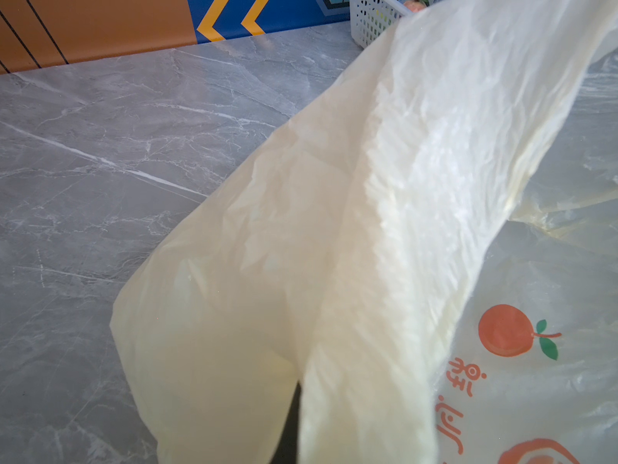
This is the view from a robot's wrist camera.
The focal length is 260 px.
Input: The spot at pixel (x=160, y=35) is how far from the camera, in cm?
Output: 45.2 cm
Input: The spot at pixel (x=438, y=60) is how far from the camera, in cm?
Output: 6.1 cm
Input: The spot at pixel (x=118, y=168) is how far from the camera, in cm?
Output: 31.4 cm
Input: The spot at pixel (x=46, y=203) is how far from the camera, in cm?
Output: 28.4 cm
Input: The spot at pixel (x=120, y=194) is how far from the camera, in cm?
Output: 29.7 cm
